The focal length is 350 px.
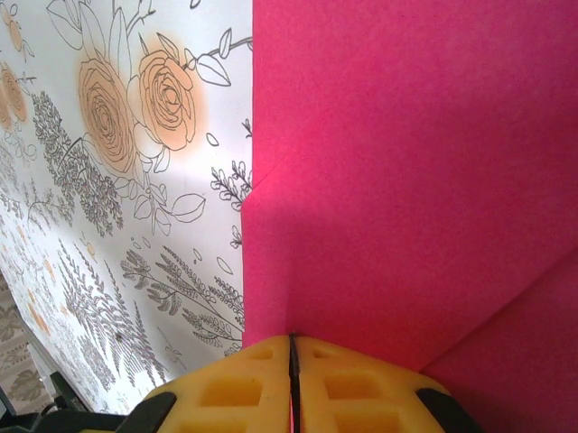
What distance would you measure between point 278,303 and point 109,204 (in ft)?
0.314

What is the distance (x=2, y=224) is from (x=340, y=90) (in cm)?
43.1

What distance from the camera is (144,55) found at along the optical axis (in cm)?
9.4

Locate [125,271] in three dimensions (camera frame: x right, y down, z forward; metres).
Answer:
(-0.076, 0.026, 0.161)

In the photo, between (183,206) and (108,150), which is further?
(108,150)

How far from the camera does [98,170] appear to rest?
0.465 feet

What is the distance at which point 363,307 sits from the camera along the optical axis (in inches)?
2.90

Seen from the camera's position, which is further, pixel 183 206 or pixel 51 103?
pixel 51 103

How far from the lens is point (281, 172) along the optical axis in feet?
0.245

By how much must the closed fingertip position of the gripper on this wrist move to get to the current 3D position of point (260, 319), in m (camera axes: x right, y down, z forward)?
(-0.010, -0.007, 0.004)

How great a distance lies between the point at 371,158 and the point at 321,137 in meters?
0.011

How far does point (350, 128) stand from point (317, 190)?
0.048 feet

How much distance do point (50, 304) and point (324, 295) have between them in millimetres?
355

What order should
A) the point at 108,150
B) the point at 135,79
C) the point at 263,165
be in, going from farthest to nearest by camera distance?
the point at 108,150, the point at 135,79, the point at 263,165

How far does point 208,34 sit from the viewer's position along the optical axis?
7.6 cm

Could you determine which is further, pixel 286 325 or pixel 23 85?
pixel 23 85

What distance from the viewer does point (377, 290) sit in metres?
0.070

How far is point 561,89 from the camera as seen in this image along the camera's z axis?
0.139ft

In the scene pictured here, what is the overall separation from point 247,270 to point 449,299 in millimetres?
51

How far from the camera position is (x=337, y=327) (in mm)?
80

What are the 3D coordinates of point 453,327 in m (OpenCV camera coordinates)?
(0.029, 0.020, 0.063)

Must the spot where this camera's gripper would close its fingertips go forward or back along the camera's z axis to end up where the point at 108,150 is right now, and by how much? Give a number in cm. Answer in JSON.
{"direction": "forward", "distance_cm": 3.6}

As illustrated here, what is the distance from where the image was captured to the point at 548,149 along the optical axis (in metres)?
0.045

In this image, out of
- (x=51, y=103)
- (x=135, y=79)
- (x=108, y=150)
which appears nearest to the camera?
(x=135, y=79)

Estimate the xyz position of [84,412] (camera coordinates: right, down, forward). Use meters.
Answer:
(-0.072, 0.068, 0.120)

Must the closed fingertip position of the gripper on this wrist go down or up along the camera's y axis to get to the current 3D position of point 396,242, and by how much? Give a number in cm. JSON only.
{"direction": "up", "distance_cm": 3.1}

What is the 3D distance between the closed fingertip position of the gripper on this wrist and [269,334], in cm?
0.9
